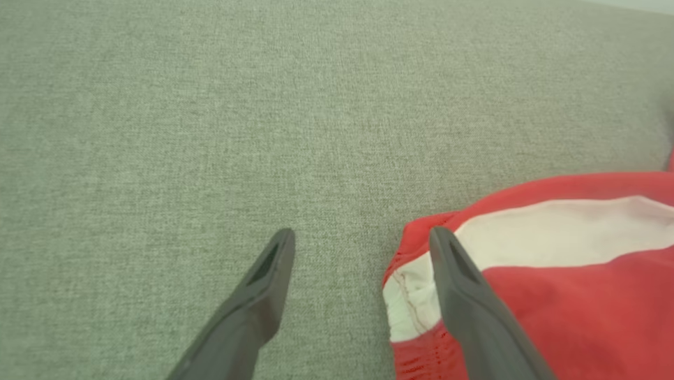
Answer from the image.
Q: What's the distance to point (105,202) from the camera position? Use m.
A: 0.142 metres
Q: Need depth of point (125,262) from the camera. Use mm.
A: 131 millimetres
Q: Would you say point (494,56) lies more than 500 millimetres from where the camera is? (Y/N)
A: N
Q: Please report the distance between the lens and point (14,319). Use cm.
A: 11.8 centimetres
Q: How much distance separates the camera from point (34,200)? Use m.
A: 0.140 metres
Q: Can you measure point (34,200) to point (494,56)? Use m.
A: 0.260 metres
